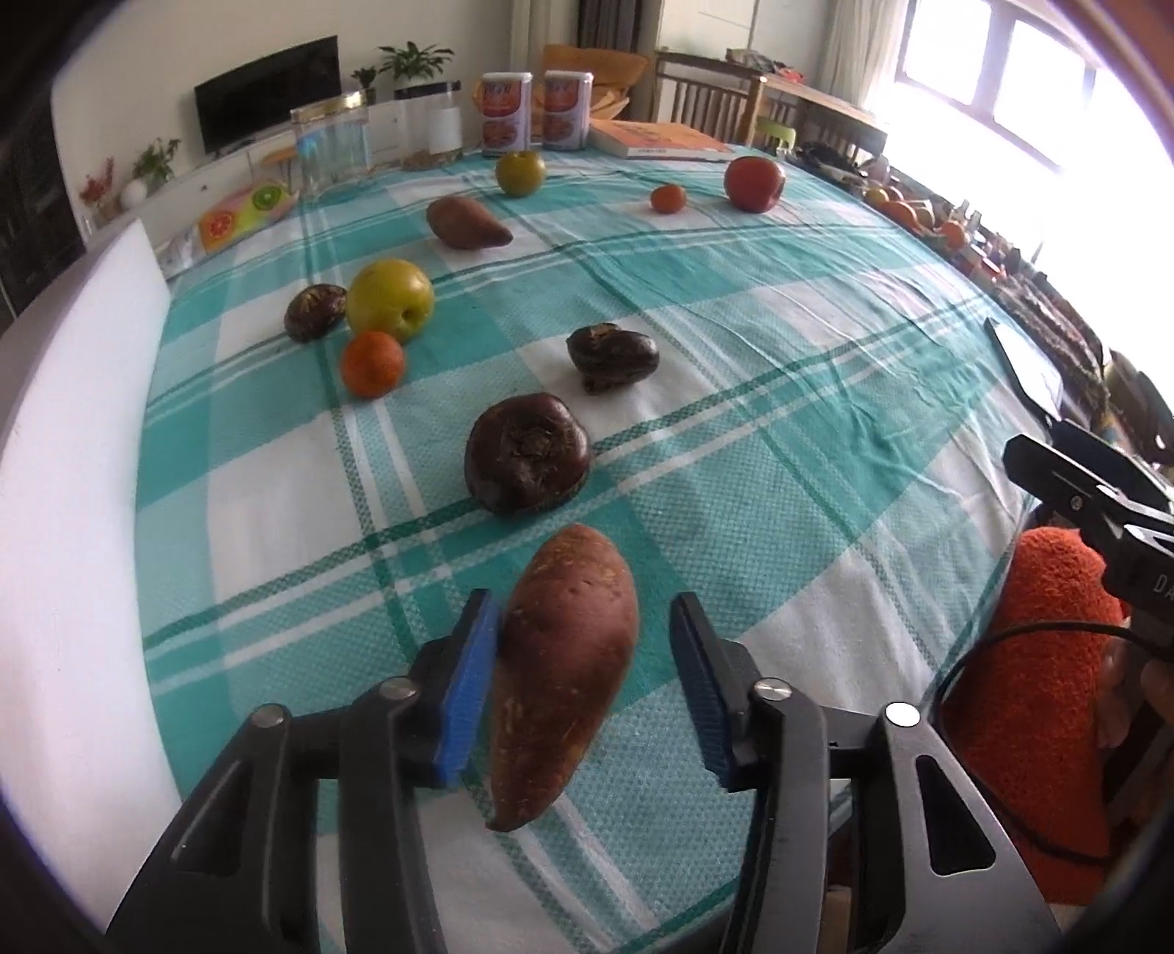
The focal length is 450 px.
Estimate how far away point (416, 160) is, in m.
0.424
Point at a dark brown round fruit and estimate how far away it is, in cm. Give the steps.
Pixel: (527, 455)
Edges: (464, 464), (589, 444)
Size in the image = √((589 - 464)² + (464 - 444)²) = 127 px
Real size ≈ 4.7 cm
Distance = focal length · real size / size in the image = 450 · 4.7 / 127 = 16.7 cm
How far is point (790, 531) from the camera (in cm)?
17.5
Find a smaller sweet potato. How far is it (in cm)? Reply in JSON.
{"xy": [458, 220], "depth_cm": 27.3}
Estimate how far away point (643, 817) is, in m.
0.114
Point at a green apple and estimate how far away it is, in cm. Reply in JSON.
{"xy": [389, 296], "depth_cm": 20.0}
